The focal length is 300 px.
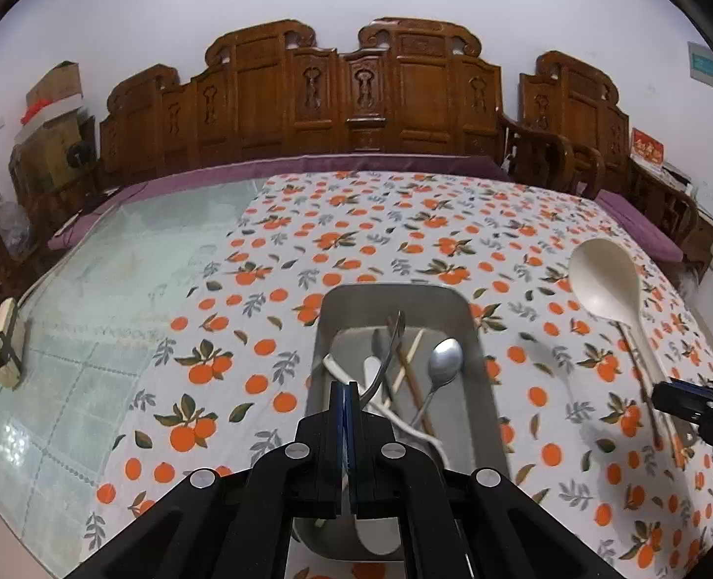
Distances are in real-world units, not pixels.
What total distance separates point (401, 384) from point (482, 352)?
7.3 centimetres

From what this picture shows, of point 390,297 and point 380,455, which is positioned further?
point 390,297

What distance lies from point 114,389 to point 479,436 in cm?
35.1

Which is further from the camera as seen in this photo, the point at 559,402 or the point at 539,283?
the point at 539,283

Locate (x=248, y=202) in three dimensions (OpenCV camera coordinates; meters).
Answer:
(-0.206, -0.172, 0.546)

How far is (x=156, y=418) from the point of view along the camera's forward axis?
0.687 feet

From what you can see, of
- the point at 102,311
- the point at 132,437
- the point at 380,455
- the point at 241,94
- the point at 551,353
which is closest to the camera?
the point at 380,455

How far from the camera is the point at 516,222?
0.470 metres

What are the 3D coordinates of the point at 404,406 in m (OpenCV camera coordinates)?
(0.038, 0.091, 0.223)

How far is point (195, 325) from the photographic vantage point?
11.72 inches

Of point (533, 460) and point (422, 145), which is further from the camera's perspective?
point (422, 145)

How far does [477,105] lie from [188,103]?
1.312m

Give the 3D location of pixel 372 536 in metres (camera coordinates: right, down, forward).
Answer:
(0.012, 0.144, 0.134)

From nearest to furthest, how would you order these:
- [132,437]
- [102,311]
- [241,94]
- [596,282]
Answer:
1. [596,282]
2. [132,437]
3. [102,311]
4. [241,94]

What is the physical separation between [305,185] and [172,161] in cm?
111.6

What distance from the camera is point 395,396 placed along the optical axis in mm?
230

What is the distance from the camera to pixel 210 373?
25.1 centimetres

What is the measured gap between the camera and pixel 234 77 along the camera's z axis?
1.044 m

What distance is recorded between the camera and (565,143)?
2.050ft

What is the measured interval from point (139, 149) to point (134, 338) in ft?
4.928

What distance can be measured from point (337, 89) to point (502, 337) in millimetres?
1215

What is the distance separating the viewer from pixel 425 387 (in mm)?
237

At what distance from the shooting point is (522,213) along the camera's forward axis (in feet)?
1.643
